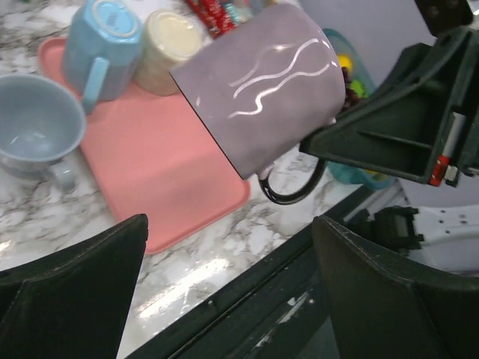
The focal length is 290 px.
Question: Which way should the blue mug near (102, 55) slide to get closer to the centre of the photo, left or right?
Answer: right

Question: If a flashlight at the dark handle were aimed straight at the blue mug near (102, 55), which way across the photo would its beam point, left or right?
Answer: left

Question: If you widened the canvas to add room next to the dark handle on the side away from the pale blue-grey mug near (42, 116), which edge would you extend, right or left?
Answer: right

